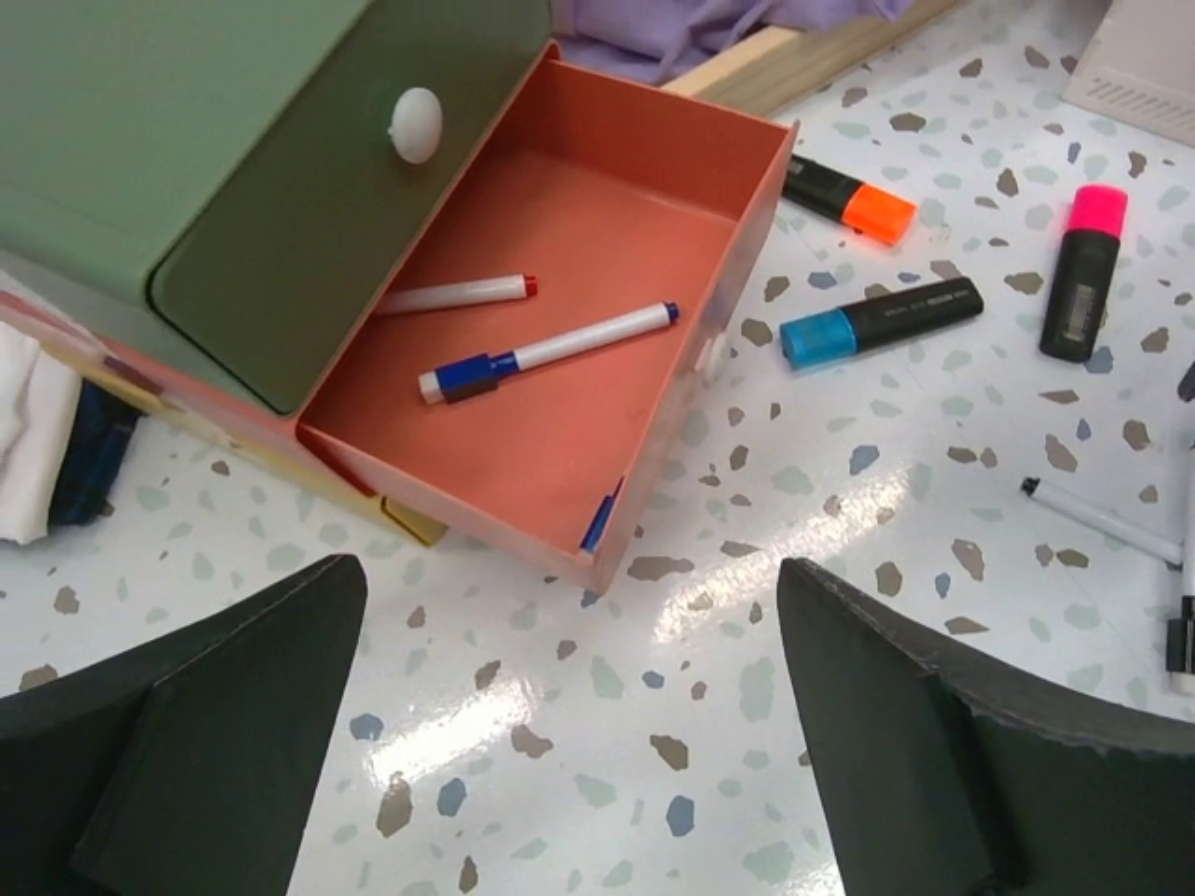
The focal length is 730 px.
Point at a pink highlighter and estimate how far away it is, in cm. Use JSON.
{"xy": [1085, 269], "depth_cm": 37.3}
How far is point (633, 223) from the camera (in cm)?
33.1
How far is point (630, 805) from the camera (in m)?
0.310
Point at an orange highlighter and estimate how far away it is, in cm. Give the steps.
Position in the image: (818, 187)
Opposite edges: (838, 220), (856, 179)
Apparent size = √((856 - 838)² + (220 - 179)²) = 45 px
Physical size ≈ 2.5 cm
Depth = focal length · physical size / apparent size = 730 · 2.5 / 45 = 40.6 cm
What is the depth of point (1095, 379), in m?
0.365
